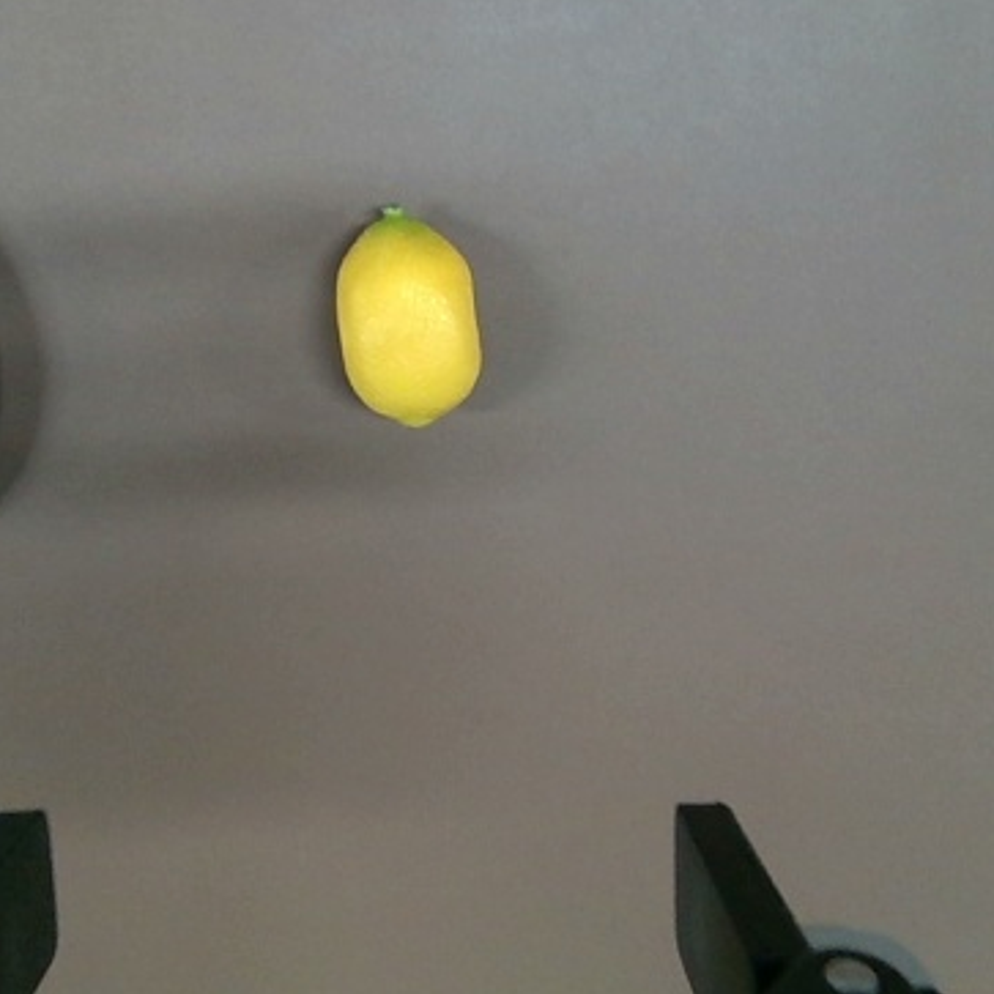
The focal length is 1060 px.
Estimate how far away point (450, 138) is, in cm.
46.2
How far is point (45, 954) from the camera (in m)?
0.145
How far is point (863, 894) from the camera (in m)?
0.573
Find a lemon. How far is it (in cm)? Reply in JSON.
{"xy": [409, 313], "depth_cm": 42.4}
